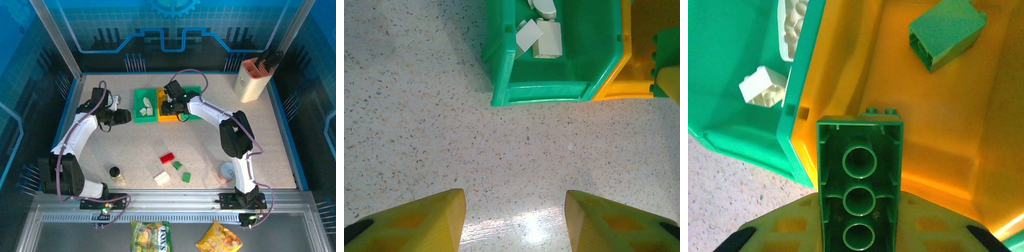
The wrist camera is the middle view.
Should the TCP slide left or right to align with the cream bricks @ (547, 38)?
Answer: Right.
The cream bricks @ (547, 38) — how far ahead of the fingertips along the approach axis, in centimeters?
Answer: 18.8 cm.
